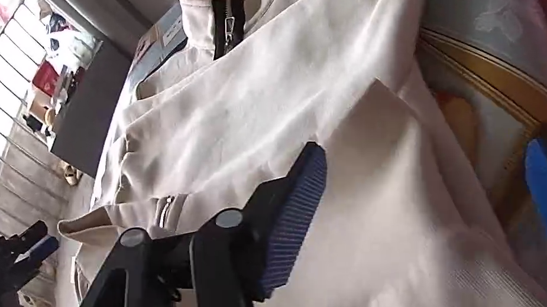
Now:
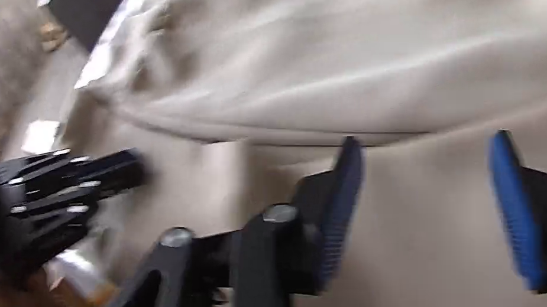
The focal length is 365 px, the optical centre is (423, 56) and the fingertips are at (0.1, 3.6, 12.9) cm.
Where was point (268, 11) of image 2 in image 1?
[193, 117]
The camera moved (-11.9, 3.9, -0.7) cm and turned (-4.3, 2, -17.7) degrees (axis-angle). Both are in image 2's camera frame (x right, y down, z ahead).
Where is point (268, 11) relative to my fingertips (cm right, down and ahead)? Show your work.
Same point in image 1: (193, 117)
Lens distortion: too large to triangulate
Depth ≈ 27.1 cm
Right of the camera ≈ -12.4 cm
Down from the camera ≈ -3.6 cm
From the fingertips = (right, down, depth) - fingertips = (-12.4, -3.6, 27.1) - (0.1, 3.6, 12.9) = (-12.5, -7.2, 14.2) cm
Would closing now pinch that exact spot? no
